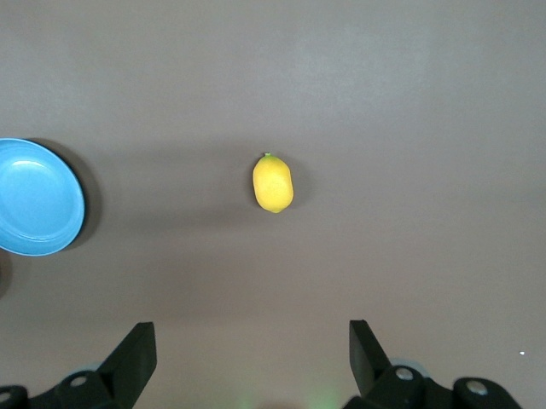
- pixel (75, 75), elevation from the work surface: 0.0 in
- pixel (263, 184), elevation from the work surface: 2.0 in
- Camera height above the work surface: 20.7 in
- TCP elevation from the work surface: 15.1 in
